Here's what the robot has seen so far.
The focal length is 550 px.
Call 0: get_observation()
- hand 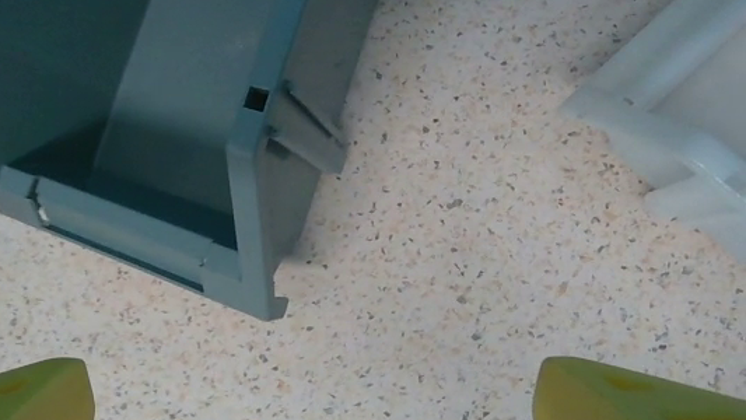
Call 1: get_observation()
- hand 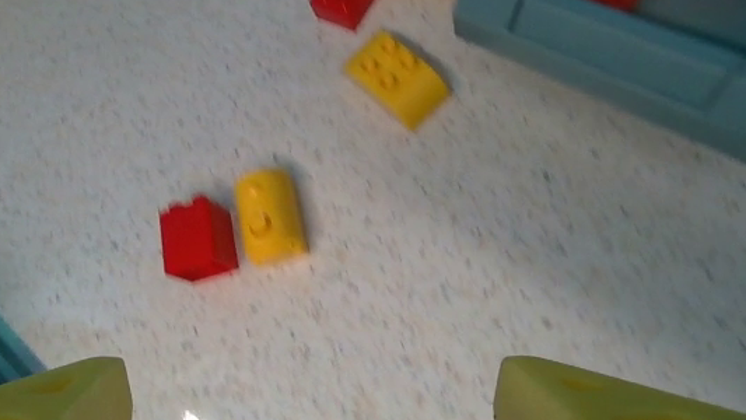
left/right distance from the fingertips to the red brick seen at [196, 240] Left 0.061 m
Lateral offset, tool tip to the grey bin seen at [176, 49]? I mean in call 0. Left 0.073 m
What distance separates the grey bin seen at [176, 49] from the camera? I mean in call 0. 0.305 m
